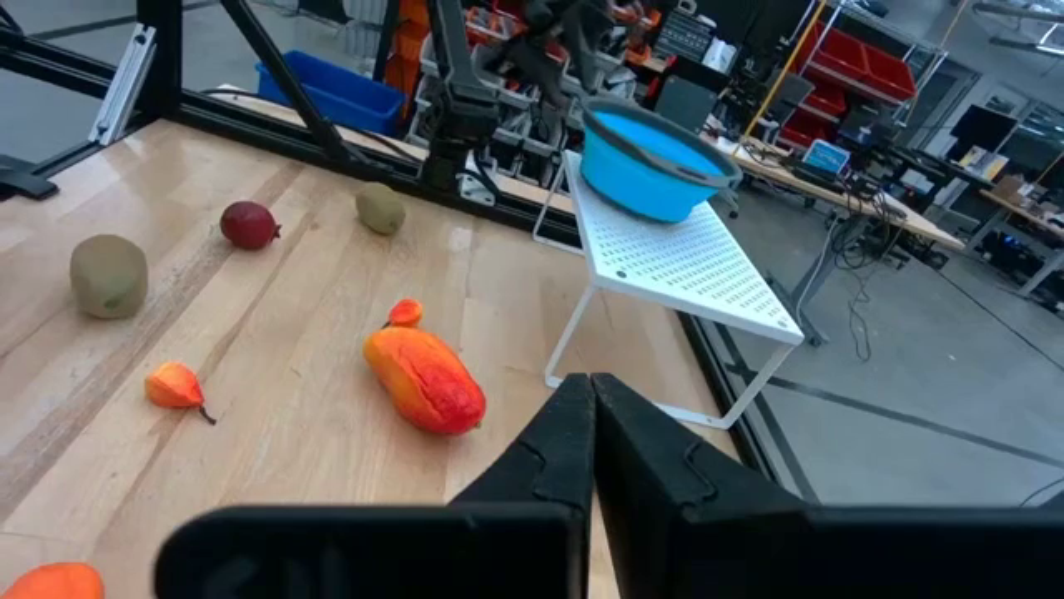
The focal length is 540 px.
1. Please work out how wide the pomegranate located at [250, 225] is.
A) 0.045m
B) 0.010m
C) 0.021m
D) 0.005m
A
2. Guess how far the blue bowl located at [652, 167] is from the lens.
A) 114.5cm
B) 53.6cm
B
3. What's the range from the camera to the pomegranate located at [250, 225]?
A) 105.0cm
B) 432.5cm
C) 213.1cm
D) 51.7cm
D
